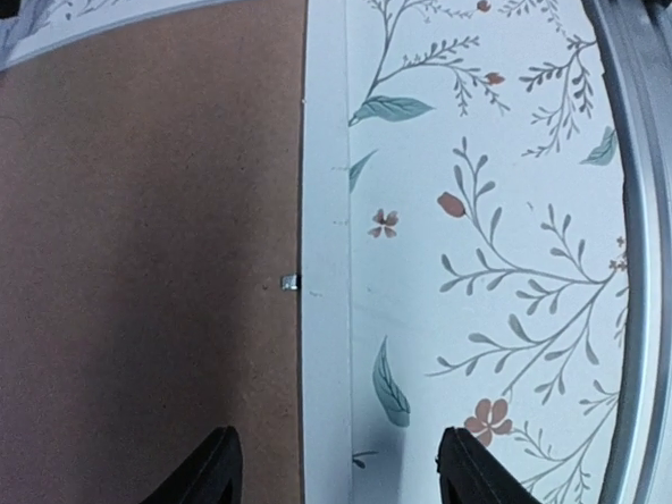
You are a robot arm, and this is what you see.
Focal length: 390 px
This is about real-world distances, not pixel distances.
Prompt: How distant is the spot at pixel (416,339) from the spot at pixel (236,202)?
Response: 3.2 inches

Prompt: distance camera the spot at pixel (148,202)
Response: 5.6 inches

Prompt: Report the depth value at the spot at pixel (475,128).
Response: 5.4 inches

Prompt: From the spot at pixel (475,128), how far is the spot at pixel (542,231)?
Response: 1.8 inches

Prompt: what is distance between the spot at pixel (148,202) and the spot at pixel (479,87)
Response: 5.6 inches

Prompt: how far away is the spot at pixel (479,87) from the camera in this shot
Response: 5.5 inches

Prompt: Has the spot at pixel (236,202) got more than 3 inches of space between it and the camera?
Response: Yep

